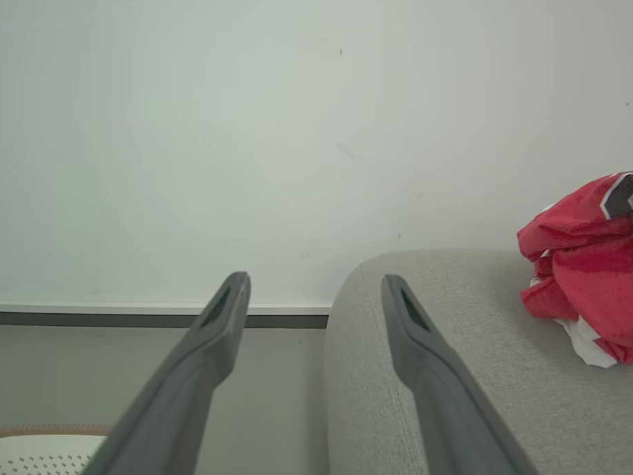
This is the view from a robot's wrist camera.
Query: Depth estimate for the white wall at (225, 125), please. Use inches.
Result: 24.6 inches
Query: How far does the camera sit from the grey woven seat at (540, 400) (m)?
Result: 0.236 metres
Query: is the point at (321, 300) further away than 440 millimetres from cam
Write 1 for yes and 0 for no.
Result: 1
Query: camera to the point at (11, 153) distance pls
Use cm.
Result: 63.1 centimetres
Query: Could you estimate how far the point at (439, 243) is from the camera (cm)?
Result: 73.5 centimetres
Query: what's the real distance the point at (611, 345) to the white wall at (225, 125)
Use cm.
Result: 61.7 centimetres
